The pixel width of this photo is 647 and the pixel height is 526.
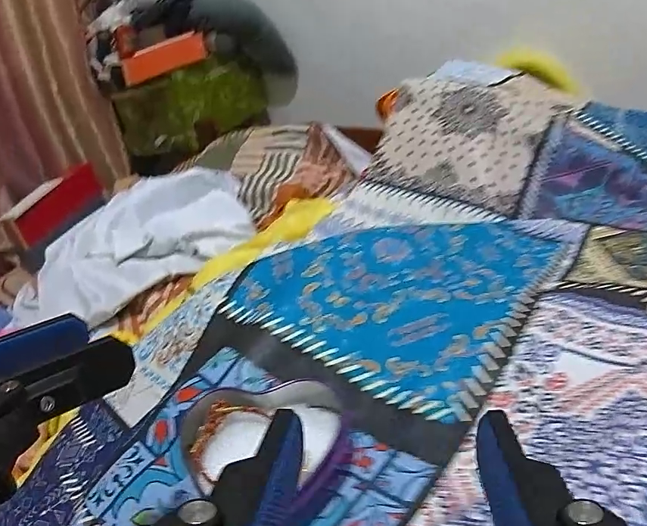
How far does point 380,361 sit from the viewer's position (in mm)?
316

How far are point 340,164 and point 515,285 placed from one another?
2.414 ft

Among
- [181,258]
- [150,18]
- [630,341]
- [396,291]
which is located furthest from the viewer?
[150,18]

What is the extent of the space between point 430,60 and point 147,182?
3.261ft

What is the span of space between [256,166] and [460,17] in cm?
80.9

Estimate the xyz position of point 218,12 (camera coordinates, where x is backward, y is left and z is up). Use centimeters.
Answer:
(-140.6, 37.8, 85.3)

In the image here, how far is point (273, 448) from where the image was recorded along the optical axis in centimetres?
9.9

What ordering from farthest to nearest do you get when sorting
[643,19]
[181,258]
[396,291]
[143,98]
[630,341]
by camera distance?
1. [143,98]
2. [643,19]
3. [181,258]
4. [396,291]
5. [630,341]

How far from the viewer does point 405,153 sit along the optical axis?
631 millimetres

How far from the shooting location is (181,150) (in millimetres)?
1580

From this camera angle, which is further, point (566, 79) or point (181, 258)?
point (566, 79)

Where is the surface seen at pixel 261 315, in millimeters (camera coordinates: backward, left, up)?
(-356, 48, -40)

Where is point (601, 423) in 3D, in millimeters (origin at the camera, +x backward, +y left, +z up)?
(-213, -152, -87)

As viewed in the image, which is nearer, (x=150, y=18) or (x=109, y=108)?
(x=150, y=18)

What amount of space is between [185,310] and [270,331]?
0.333 feet

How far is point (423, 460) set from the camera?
24.8 cm

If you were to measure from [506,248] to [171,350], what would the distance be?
1.048 feet

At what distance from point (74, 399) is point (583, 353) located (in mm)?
296

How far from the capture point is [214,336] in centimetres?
36.5

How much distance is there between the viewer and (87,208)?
112.6 cm

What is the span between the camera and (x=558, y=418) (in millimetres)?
244

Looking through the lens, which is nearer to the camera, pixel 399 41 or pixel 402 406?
pixel 402 406

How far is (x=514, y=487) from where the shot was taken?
3.08 inches
